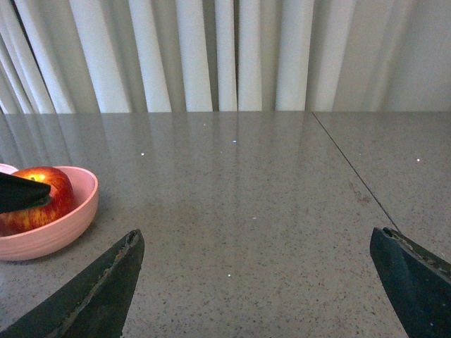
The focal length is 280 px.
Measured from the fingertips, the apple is 27.7 cm away.
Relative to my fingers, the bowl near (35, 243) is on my left.
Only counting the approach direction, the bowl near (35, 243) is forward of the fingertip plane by 11.4 cm.
